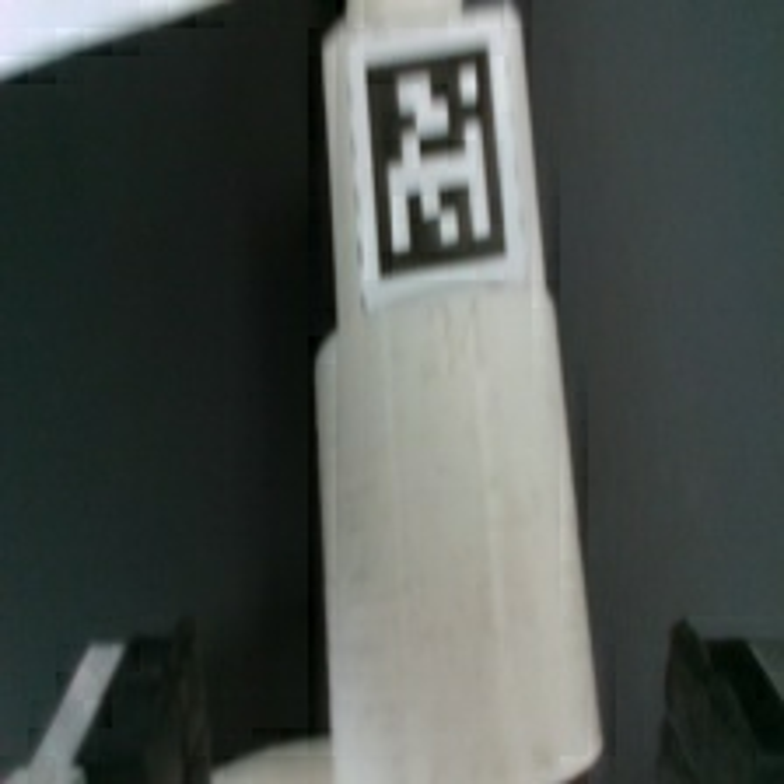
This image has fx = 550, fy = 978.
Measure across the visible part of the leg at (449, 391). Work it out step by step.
Actual span ≈ 3.7 cm
Edges: (315, 398), (560, 387)
Span in pixels = √((560 - 315)² + (398 - 387)²) = 245 px
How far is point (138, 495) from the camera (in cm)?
11.3
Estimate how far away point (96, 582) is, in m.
0.11
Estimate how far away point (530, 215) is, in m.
0.08
